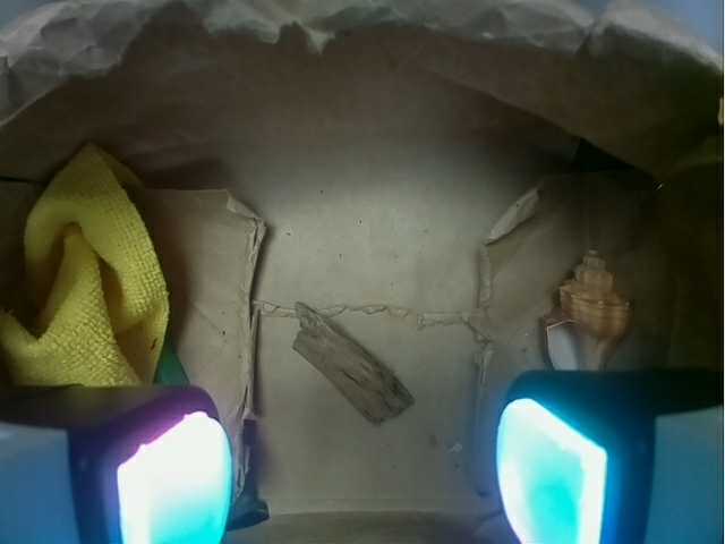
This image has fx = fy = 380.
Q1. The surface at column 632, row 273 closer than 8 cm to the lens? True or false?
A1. false

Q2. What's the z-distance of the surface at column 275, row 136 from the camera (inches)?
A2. 6.6 in or so.

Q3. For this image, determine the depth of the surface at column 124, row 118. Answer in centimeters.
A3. That's 13.6 cm.

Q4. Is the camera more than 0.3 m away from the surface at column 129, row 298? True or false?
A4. false

